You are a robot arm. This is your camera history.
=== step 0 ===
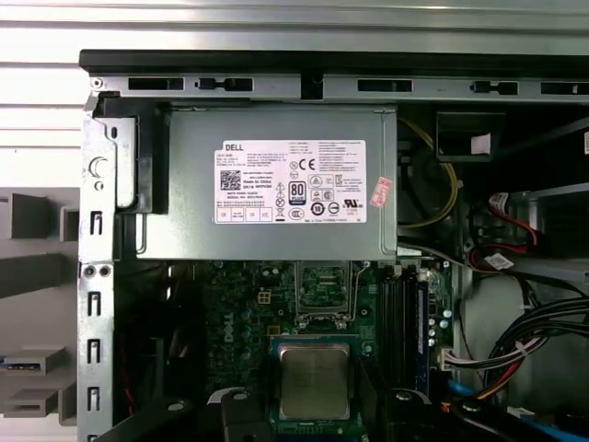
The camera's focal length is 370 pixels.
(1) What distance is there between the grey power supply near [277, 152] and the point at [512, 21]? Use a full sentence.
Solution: distance from the grey power supply near [277, 152] to the point at [512, 21] is roughly 32.3 centimetres
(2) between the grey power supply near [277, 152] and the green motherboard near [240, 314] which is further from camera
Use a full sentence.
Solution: Of the pair the grey power supply near [277, 152] and the green motherboard near [240, 314], the one farther out is the green motherboard.
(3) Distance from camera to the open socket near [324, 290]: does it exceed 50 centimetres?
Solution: No.
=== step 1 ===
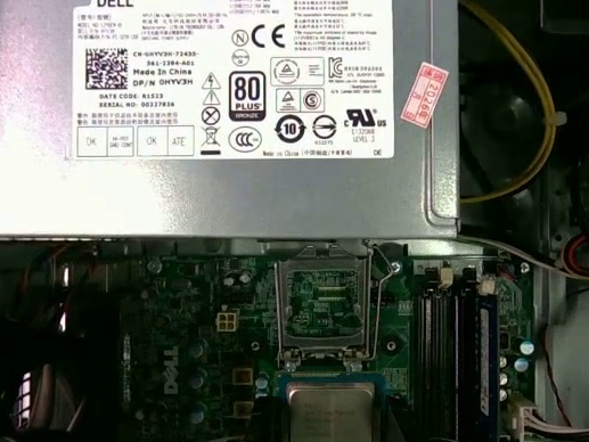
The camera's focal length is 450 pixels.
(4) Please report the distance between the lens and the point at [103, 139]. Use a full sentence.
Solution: Measured from the camera, the point at [103, 139] is 11.1 centimetres away.
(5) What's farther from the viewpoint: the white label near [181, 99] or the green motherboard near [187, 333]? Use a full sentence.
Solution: Of the two, the white label near [181, 99] and the green motherboard near [187, 333], the farther is the green motherboard.
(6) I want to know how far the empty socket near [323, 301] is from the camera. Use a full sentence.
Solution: The empty socket near [323, 301] appears at a camera distance of 24.9 centimetres.
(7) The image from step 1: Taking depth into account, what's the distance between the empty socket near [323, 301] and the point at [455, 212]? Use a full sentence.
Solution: A string stretched from the empty socket near [323, 301] to the point at [455, 212] would measure 15.0 centimetres.
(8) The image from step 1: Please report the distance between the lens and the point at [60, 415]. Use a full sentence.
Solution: The image puts the point at [60, 415] at a depth of 17.5 centimetres.
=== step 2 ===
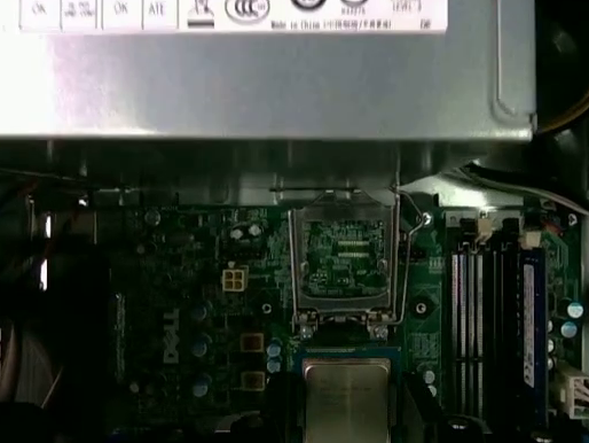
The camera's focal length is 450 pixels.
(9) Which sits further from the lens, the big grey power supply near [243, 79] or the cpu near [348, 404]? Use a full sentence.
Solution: Of the cpu near [348, 404] and the big grey power supply near [243, 79], the more distant from the viewpoint is the cpu.
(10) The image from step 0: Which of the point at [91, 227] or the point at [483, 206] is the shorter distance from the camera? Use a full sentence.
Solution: Between the point at [91, 227] and the point at [483, 206], the lens is nearest to the point at [91, 227].
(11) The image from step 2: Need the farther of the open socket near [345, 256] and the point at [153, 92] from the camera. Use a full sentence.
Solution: Comparing how far the open socket near [345, 256] and the point at [153, 92] are from the camera, the farther is the open socket near [345, 256].
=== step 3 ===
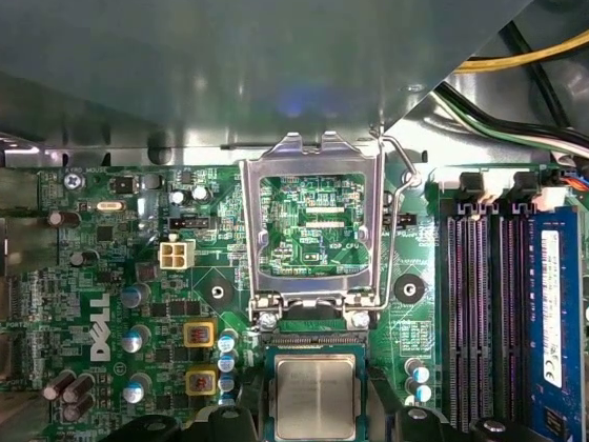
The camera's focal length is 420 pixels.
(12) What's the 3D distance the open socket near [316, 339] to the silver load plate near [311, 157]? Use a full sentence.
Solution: Between the open socket near [316, 339] and the silver load plate near [311, 157], the distance is 7.0 centimetres.
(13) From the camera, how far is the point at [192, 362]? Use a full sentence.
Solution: In this image, the depth of the point at [192, 362] is roughly 16.3 centimetres.
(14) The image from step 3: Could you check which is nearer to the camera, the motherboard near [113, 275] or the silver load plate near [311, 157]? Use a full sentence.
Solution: Looking at the motherboard near [113, 275] and the silver load plate near [311, 157], what sits nearer the lens is the silver load plate.
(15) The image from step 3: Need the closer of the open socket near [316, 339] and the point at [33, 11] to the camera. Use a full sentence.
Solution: Between the open socket near [316, 339] and the point at [33, 11], the lens is nearest to the point at [33, 11].
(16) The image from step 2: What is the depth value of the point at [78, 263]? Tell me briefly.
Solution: The point at [78, 263] is at a depth of 19.8 centimetres.
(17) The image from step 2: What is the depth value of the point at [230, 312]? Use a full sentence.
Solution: The image puts the point at [230, 312] at a depth of 22.5 centimetres.
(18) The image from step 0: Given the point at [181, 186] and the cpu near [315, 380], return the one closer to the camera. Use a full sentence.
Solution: Of the point at [181, 186] and the cpu near [315, 380], the camera is closer to the cpu near [315, 380].
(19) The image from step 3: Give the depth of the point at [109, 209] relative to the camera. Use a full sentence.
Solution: Relative to the camera, the point at [109, 209] sits at a depth of 16.2 centimetres.
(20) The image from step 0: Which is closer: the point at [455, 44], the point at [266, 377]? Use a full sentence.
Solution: In the comparison between the point at [455, 44] and the point at [266, 377], the closer to the camera is the point at [266, 377].
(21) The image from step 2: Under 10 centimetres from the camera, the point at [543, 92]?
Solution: No.
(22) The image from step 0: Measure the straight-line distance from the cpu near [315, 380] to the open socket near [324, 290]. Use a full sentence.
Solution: The segment joining the cpu near [315, 380] and the open socket near [324, 290] has a length of 17.8 centimetres.
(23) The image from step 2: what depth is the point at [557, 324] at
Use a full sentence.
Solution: The point at [557, 324] lies at roughly 21.3 centimetres from the camera.
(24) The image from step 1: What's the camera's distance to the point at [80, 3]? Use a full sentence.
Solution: The distance between the lens and the point at [80, 3] is 11.2 centimetres.
